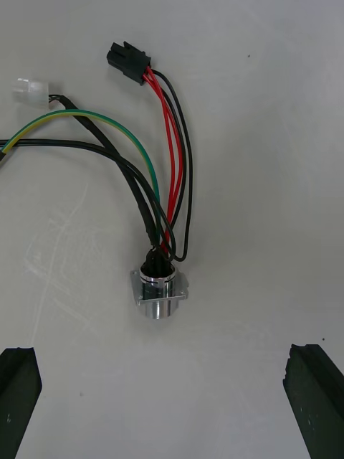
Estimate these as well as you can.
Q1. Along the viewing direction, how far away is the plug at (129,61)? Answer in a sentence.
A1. The image puts the plug at (129,61) at a depth of 16.3 centimetres.

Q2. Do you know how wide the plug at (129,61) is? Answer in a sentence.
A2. In reality, the plug at (129,61) is 1.6 centimetres wide.

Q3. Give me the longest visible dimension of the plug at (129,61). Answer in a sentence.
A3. In the real world, the longest dimension of the plug at (129,61) is about 2.4 centimetres.

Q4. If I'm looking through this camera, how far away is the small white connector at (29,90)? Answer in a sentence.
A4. The range from the camera to the small white connector at (29,90) is 16.8 centimetres.

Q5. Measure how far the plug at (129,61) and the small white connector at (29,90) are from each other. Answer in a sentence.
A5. The small white connector at (29,90) lies at a distance from the plug at (129,61) of about 6.3 centimetres.

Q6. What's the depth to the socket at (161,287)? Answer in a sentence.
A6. The socket at (161,287) has a depth from the camera of 15.7 centimetres.

